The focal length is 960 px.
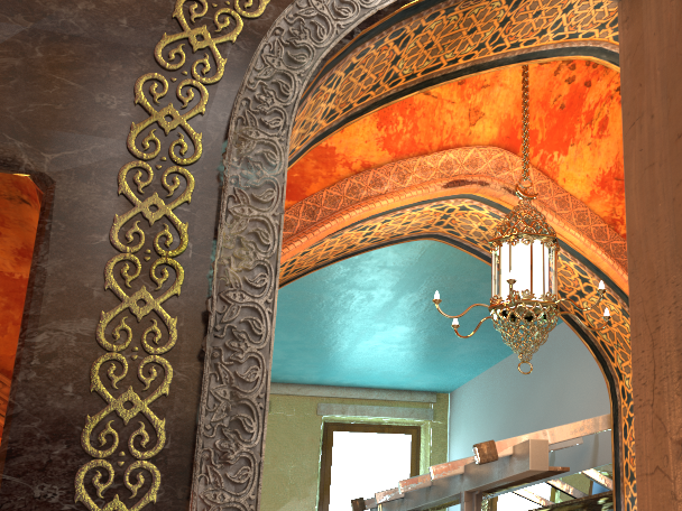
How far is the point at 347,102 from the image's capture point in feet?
15.4

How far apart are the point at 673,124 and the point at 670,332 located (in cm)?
36

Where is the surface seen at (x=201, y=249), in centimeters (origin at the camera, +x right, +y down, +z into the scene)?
(-47, -2, 351)

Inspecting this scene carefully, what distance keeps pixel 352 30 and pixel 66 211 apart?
4.22ft

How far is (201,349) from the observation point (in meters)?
3.39

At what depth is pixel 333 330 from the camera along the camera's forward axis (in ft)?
38.4

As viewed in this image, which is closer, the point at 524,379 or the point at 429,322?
the point at 429,322

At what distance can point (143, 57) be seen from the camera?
370cm

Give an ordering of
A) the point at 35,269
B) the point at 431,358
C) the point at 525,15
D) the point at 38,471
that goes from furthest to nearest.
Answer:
the point at 431,358 → the point at 525,15 → the point at 35,269 → the point at 38,471

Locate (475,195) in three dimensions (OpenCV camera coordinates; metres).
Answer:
(1.05, -0.48, 7.54)

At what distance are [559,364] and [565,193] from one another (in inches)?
157

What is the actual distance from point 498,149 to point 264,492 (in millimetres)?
8218

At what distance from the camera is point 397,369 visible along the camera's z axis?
44.5ft

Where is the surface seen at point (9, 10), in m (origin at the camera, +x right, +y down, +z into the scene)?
(-1.13, -0.85, 3.66)

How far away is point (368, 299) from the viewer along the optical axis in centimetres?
1050

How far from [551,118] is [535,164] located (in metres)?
0.38

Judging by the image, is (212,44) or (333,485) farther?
(333,485)

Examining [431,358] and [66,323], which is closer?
[66,323]

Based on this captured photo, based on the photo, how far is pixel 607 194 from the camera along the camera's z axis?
25.1 ft

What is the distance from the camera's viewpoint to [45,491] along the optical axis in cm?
316

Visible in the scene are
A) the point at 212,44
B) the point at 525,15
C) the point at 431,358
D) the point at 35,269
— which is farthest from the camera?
the point at 431,358

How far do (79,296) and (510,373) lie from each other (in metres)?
9.77

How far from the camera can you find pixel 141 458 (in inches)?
127
